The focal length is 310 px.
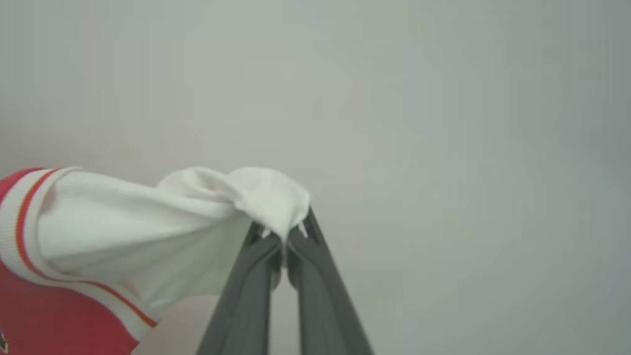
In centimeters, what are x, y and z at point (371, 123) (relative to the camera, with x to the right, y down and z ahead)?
(5.8, -5.7, 32.9)

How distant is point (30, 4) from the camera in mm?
270

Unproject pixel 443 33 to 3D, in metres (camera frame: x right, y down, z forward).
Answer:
(0.124, -0.140, 0.309)

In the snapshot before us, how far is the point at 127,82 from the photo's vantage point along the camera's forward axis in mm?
300

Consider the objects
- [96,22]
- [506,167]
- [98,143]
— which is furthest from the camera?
[506,167]

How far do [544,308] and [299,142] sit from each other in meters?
0.38

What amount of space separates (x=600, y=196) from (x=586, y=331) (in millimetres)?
198

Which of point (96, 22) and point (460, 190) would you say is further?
point (460, 190)

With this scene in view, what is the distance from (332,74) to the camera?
1.024 ft

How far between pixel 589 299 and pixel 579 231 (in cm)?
10.8

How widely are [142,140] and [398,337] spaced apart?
40.5 centimetres

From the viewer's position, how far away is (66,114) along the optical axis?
30.5 centimetres

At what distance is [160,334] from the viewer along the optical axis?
0.39 m

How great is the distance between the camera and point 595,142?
1.159ft

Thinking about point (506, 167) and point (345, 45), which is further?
point (506, 167)

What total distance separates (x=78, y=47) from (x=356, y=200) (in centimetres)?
34.0

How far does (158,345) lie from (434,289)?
1.244ft

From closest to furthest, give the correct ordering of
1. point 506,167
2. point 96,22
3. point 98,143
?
point 96,22 → point 98,143 → point 506,167

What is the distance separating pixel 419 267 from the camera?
1.256 feet

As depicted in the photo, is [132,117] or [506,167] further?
[506,167]

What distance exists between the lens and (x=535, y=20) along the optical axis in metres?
0.31

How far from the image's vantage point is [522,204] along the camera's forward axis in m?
0.37

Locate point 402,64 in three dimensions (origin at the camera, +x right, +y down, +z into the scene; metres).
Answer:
(0.086, -0.113, 0.314)
